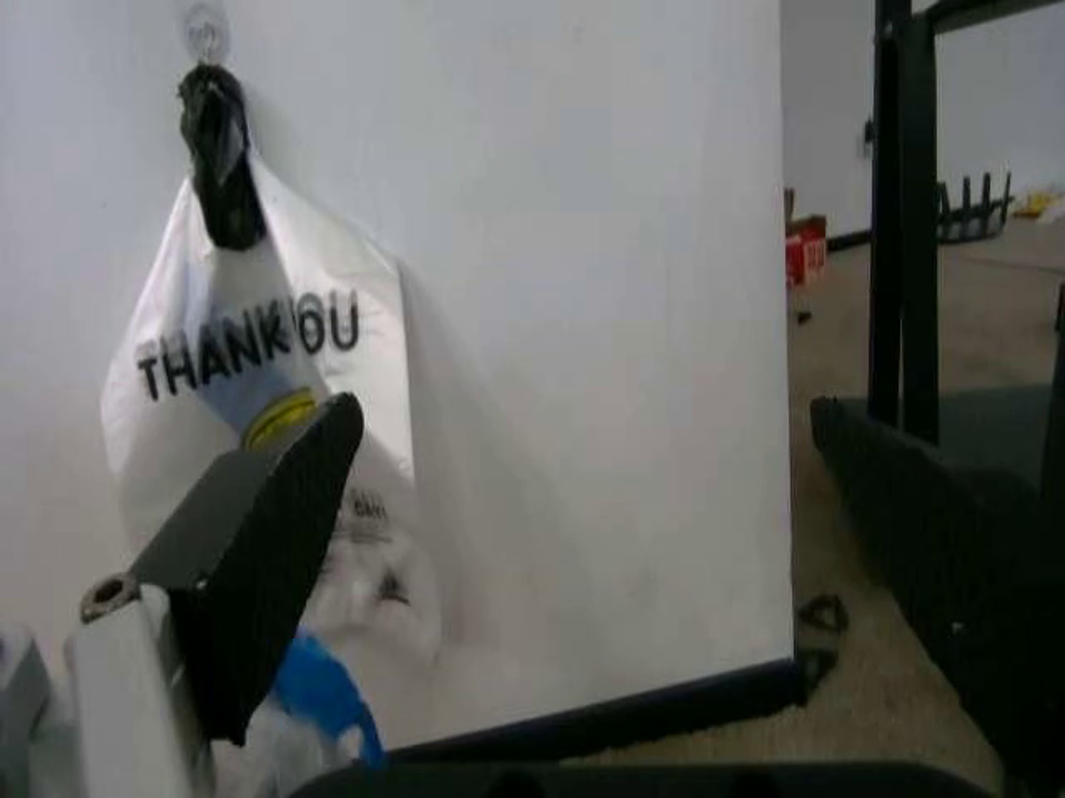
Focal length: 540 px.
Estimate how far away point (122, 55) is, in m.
0.467
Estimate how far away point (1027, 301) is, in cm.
166.3
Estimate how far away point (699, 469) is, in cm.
57.4
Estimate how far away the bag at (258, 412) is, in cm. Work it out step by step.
Actual span ≈ 28.1 cm
Edge pixels: (103, 431), (406, 395)
Apparent span = √((406 - 103)² + (431 - 395)²) = 305 px
Distance from the camera = focal length × actual span / apparent span = 540 × 28.1 / 305 = 49.8 cm
